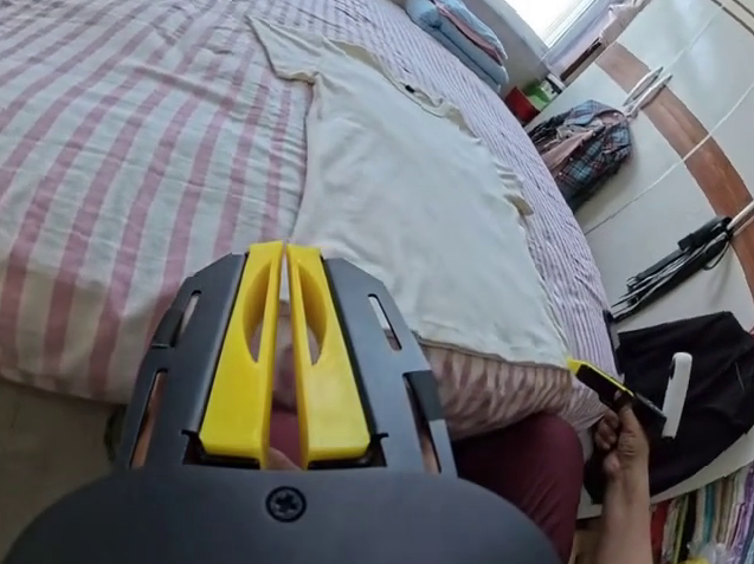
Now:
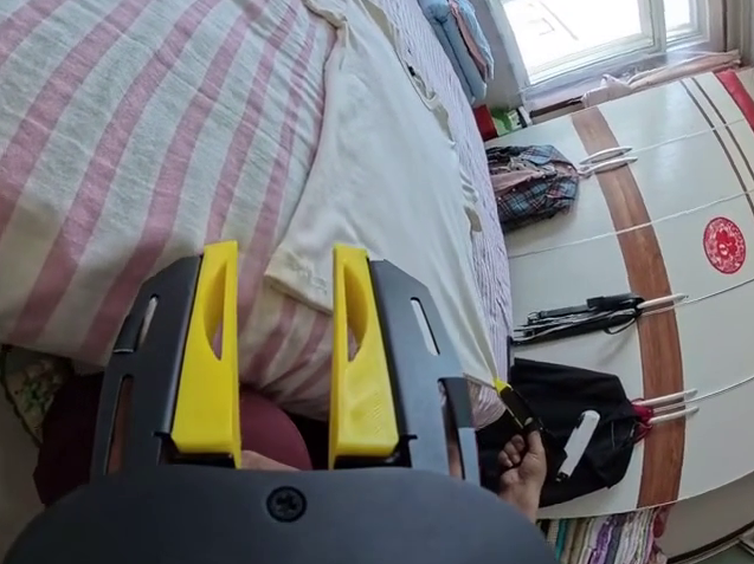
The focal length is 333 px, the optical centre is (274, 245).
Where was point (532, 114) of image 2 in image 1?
[562, 76]
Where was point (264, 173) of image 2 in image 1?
[255, 227]
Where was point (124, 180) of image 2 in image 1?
[144, 258]
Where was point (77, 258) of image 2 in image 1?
[120, 313]
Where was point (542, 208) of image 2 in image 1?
[605, 166]
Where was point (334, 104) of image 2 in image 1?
[315, 152]
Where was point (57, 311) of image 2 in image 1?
[113, 355]
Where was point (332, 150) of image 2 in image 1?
[317, 192]
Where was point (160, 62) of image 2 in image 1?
[154, 172]
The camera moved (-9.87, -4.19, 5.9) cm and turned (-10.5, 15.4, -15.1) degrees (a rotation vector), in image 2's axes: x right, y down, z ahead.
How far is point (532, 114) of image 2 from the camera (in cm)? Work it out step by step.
In image 1: (562, 76)
Lens distortion: too large to triangulate
Depth by eye ≈ 269.8 cm
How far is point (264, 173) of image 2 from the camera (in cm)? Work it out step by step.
In image 1: (255, 227)
Lens distortion: small
Corrected for the turn = (255, 227) rotated by (10.5, -15.4, 15.1) degrees = (175, 145)
Parallax in x = 175 − 264 = -89 px
Pixels from centre = 175 − 274 = -99 px
Depth = (focal length × move right − pixels from centre × move ahead) ÷ parallax = (333 × (-9.87) − (-99) × 5.9) ÷ (-89) = (-3286.71 − (-584.1)) ÷ (-89) = -2702.61 ÷ (-89) = 30.4 cm
